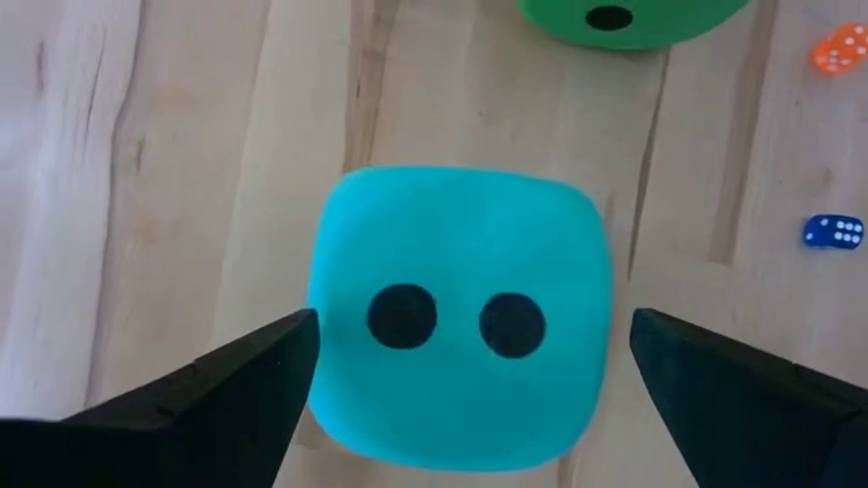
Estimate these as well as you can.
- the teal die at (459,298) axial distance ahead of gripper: 0.01 m
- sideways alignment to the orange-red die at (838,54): 0.16 m right
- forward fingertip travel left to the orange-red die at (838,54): 0.11 m
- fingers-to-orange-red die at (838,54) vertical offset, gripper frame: 0.07 m up
